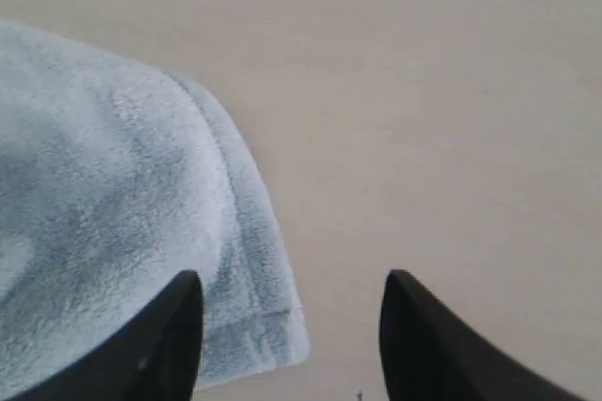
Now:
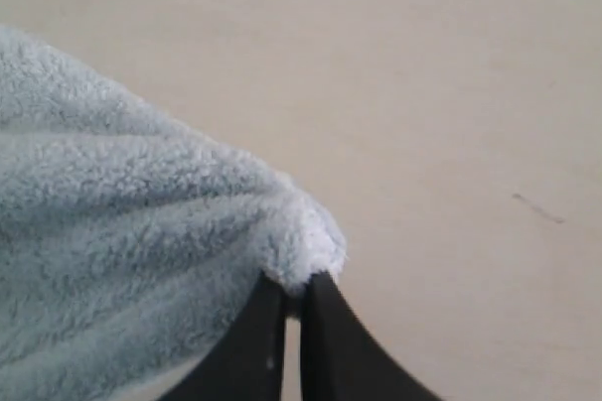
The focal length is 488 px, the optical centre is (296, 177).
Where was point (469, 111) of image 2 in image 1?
[573, 121]
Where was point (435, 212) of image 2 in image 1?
[546, 220]
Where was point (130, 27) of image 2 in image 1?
[241, 58]
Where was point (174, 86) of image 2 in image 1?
[283, 109]
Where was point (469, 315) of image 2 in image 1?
[589, 319]
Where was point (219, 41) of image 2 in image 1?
[321, 66]
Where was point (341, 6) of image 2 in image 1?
[435, 28]
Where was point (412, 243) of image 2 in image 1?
[525, 250]
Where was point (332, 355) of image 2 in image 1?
on the gripper
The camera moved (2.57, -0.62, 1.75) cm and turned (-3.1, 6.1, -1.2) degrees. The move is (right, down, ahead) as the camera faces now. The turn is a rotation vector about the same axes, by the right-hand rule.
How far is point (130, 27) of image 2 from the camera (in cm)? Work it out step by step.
Same point in image 1: (241, 58)
Lens distortion: small
With the camera's turn undone = (241, 58) rotated by (3.1, -6.1, 1.2) degrees = (189, 25)
Parallax in x = 189 - 130 = 59 px
Pixels from centre = 189 - 296 = -107 px
Depth = (focal length * move right - pixels from centre * move ahead) / parallax = (488 * 2.57 - (-107) * 1.75) / 59 = (1254.16 - (-187.25)) / 59 = 1441.41 / 59 = 24.4 cm
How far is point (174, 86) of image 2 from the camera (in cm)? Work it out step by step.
Same point in image 1: (283, 109)
Lens distortion: small
With the camera's turn undone = (283, 109) rotated by (3.1, -6.1, 1.2) degrees = (232, 80)
Parallax in x = 232 - 174 = 58 px
Pixels from centre = 232 - 296 = -64 px
Depth = (focal length * move right - pixels from centre * move ahead) / parallax = (488 * 2.57 - (-64) * 1.75) / 58 = (1254.16 - (-112)) / 58 = 1366.16 / 58 = 23.6 cm
